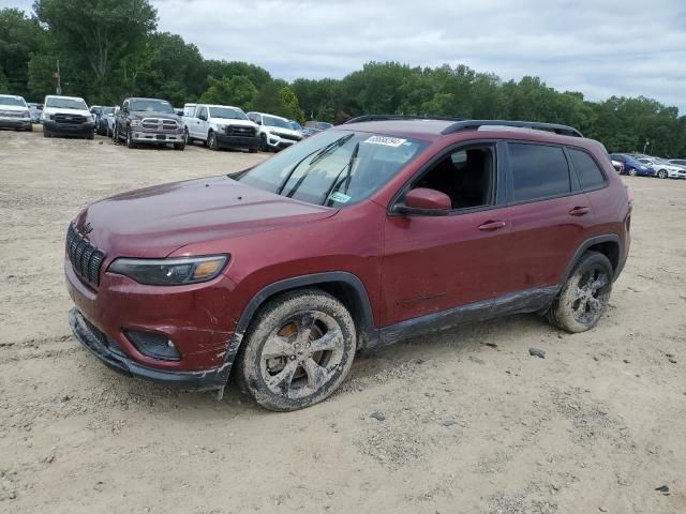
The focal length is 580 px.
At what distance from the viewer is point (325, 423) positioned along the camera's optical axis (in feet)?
11.1

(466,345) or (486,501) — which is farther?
(466,345)

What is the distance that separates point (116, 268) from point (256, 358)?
0.89m

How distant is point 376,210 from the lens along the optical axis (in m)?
3.54

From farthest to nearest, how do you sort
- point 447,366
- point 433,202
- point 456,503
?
point 447,366, point 433,202, point 456,503

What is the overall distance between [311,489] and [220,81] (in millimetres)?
77401

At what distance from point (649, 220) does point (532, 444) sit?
11346 millimetres

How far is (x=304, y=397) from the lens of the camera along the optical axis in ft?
11.4

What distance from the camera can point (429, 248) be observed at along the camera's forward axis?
12.2 feet

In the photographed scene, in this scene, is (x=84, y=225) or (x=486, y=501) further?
(x=84, y=225)

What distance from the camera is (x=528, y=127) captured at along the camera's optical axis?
4.66 metres

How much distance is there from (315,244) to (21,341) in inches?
94.2

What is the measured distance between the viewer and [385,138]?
4086 mm

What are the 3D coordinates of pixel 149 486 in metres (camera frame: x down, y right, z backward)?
(1.09, -0.92, -2.74)

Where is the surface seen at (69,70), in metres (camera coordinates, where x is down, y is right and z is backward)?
(-19.07, -27.92, -58.88)

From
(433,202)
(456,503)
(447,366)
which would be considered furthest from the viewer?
(447,366)

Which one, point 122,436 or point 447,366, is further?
point 447,366

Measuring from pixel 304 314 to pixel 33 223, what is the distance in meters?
5.98

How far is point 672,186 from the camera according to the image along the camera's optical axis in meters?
27.1

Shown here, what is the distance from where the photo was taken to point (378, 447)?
3.17 metres

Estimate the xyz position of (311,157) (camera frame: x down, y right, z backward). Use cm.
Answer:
(-74, -24, -429)

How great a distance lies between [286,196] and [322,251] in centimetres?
74

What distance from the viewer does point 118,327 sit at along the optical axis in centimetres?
302
